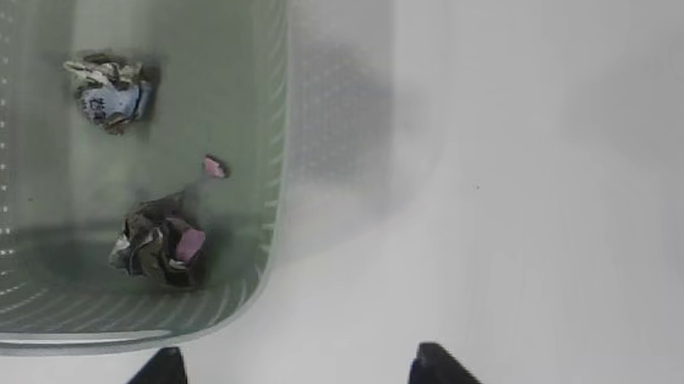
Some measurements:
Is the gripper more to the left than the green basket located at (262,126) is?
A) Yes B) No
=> B)
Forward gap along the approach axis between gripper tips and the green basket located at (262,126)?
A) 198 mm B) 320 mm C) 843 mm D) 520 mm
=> A)
